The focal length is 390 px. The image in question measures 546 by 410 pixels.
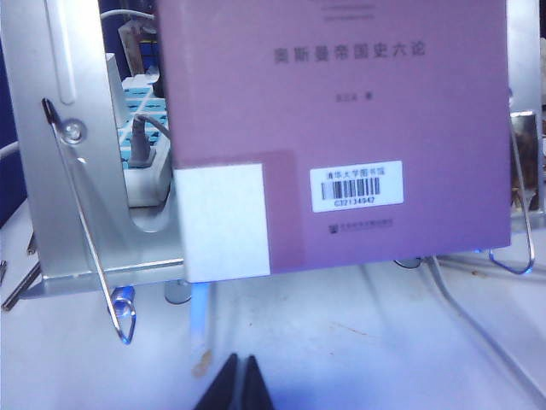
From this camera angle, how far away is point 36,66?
174mm

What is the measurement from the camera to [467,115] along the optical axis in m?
0.16

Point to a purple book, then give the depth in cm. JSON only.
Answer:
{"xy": [341, 120], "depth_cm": 15.6}

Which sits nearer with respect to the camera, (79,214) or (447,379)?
(79,214)

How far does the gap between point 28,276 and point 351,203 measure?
0.819ft

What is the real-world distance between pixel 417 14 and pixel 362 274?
0.18 m

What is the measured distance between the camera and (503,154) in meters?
0.17

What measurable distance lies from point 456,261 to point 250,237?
195 mm

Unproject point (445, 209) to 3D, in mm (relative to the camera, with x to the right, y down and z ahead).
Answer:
(71, 2, 167)

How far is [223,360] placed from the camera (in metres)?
0.23

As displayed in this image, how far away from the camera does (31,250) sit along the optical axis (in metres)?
0.31

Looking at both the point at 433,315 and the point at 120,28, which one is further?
the point at 120,28

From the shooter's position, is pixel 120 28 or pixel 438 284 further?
pixel 120 28

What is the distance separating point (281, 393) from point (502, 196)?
5.84 inches

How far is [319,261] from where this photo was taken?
161 millimetres

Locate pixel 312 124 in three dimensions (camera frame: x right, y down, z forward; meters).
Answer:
(0.013, -0.033, 0.154)

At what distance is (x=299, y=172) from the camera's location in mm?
155

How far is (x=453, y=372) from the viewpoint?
0.714 feet
